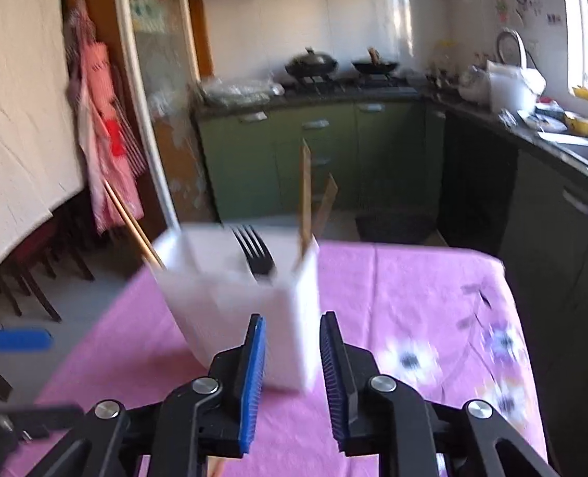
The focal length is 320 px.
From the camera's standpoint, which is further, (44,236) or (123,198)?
(44,236)

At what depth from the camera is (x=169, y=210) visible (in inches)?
51.52

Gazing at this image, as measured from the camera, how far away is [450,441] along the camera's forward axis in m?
0.06

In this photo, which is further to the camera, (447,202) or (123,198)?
(447,202)

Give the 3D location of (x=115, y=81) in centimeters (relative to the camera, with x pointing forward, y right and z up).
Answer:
(102.9, -71.1, 63.6)

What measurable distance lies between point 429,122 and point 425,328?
1530 millimetres

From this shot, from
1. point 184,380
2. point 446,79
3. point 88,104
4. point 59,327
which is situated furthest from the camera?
point 446,79

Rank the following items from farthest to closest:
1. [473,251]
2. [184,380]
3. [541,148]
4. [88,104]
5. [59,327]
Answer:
[59,327]
[473,251]
[88,104]
[541,148]
[184,380]

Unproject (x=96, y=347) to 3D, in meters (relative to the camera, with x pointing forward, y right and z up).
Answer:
(0.374, -0.281, -0.154)

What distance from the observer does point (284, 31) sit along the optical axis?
1.83 m

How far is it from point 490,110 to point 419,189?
31.80 inches

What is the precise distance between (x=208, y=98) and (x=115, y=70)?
703 millimetres

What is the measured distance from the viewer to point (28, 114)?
76.7 centimetres

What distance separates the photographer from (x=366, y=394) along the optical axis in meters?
0.08

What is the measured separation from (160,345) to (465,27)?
235.4cm

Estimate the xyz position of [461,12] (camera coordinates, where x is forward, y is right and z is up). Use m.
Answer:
(1.550, 1.140, 1.548)

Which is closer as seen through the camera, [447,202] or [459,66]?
[447,202]

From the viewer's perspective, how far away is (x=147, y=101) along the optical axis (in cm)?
114.9

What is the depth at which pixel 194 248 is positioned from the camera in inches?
11.90

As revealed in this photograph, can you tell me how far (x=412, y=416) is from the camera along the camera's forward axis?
0.06 metres

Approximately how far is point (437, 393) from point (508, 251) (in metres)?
0.93

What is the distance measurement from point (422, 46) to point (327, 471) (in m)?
2.44

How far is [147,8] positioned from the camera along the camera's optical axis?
1062 millimetres
